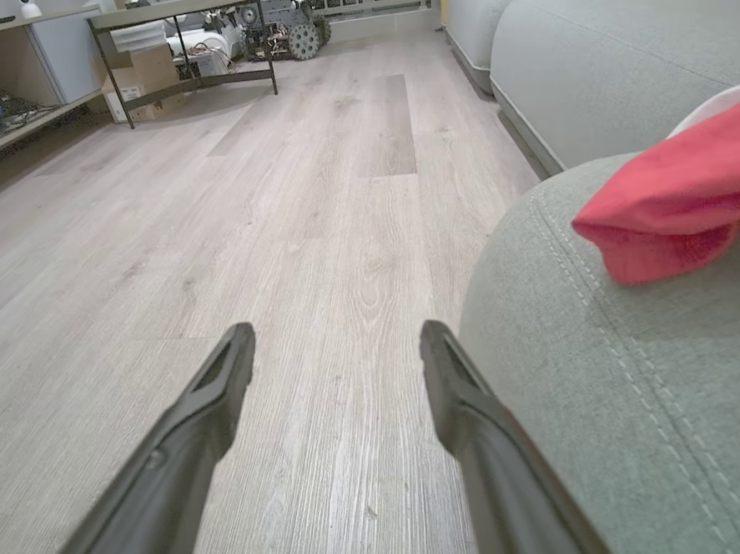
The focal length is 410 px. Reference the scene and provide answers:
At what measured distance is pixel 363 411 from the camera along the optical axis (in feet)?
1.90

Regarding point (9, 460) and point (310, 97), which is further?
point (310, 97)

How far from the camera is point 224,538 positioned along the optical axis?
0.46 m

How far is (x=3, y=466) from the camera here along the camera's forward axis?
0.55m

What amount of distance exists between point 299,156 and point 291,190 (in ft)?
0.87

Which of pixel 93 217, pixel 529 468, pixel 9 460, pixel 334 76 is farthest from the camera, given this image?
pixel 334 76

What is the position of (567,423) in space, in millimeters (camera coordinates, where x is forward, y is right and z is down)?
(192, 86, 65)

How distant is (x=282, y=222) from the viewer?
102.2cm

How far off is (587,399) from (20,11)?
2.80 metres

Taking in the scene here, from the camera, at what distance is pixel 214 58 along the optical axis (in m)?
2.56

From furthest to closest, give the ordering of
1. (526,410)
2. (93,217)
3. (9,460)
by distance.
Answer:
(93,217), (9,460), (526,410)

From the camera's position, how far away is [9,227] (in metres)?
1.19

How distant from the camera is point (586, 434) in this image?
0.18m

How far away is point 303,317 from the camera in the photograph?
738mm

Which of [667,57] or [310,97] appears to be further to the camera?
[310,97]

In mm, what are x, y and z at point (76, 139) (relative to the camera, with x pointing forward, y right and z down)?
(1910, -1444, -678)

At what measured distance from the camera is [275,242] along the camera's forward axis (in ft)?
3.12

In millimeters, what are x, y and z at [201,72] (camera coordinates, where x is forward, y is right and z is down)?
(2515, -1061, -1296)

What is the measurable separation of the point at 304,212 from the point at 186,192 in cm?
44.2

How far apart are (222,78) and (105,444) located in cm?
200.8

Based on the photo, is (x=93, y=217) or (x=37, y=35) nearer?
(x=93, y=217)

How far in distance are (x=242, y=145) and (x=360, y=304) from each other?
1056 mm

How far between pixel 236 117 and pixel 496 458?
6.685 ft
